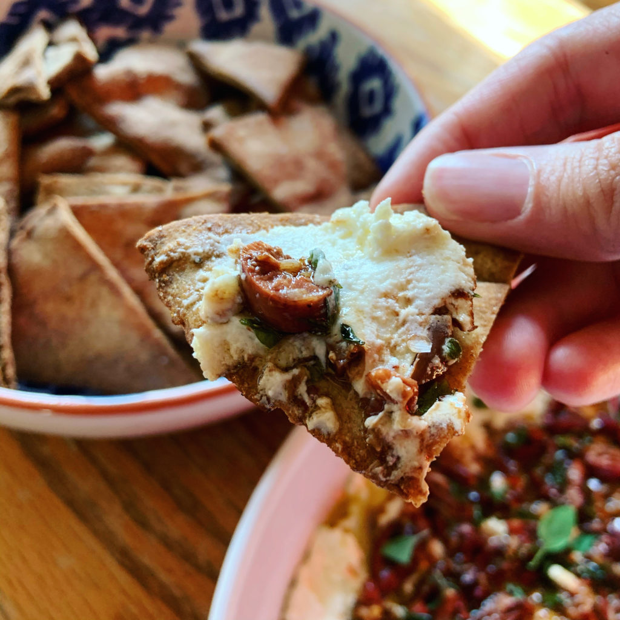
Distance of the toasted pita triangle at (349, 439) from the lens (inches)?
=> 5.5 in.
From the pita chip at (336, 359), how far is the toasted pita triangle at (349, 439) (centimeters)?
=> 1.3 cm.
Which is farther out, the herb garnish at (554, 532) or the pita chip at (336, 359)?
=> The herb garnish.
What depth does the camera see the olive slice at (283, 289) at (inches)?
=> 5.5 in.
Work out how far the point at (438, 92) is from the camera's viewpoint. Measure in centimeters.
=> 27.9 cm.
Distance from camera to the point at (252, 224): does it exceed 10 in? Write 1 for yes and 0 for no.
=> 0
